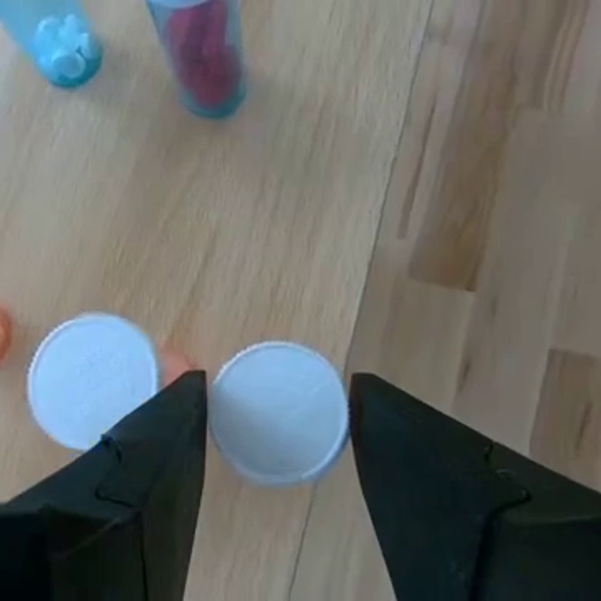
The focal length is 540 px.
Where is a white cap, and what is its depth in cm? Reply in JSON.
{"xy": [277, 398], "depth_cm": 9.5}
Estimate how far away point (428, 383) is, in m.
0.29
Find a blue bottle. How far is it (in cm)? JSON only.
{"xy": [47, 25], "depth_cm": 16.1}
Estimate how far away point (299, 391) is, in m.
0.10
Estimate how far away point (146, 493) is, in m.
0.06
